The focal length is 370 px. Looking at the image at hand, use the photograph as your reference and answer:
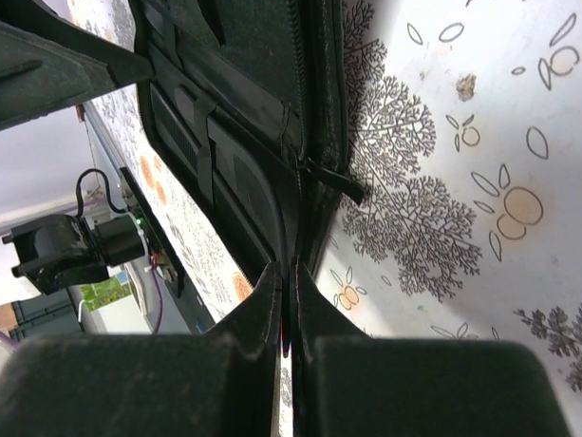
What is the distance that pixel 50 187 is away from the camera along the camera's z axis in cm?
74.6

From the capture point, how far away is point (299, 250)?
180 mm

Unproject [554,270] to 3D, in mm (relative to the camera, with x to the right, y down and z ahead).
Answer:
(73, 14, 101)

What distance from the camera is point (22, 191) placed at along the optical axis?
71.2 centimetres

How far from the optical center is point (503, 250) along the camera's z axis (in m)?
0.112

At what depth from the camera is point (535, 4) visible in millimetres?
86

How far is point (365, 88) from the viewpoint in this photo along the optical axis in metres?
0.135

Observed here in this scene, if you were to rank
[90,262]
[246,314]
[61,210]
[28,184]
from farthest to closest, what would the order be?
[61,210] → [28,184] → [90,262] → [246,314]

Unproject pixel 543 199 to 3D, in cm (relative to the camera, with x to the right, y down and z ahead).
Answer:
(6.7, -0.5, 9.8)

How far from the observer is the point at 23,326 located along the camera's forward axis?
85.52 inches

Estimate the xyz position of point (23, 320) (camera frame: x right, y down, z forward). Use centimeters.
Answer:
(-158.8, 60.5, 218.6)

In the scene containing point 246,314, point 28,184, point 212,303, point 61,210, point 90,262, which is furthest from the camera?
point 61,210

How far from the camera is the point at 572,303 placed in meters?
0.100

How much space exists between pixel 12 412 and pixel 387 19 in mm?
130

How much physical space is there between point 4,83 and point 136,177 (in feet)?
0.973

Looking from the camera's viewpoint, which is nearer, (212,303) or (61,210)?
(212,303)

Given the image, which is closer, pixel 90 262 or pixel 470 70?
pixel 470 70

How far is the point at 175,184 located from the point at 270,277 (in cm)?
26.2

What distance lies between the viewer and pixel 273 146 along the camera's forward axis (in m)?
0.180

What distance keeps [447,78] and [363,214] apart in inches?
2.53

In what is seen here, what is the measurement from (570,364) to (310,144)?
10.9cm

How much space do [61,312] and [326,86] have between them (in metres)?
2.633

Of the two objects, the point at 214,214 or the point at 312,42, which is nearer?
the point at 312,42
